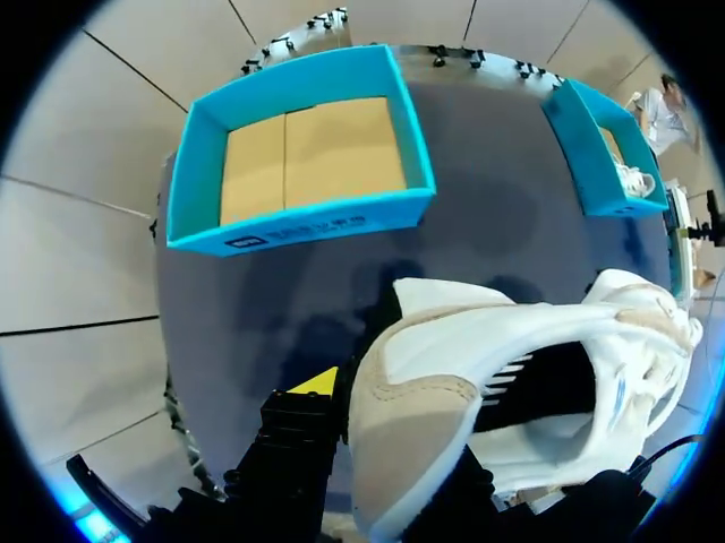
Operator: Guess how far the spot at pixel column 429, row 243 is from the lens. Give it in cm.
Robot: About 37.5 centimetres
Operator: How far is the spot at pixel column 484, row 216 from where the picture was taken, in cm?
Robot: About 36.7 centimetres
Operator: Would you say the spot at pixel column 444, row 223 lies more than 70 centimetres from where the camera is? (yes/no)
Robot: No
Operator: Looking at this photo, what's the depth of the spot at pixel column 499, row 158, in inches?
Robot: About 14.4 inches
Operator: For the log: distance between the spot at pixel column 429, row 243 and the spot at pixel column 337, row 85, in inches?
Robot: About 13.6 inches
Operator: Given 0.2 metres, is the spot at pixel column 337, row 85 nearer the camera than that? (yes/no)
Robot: No
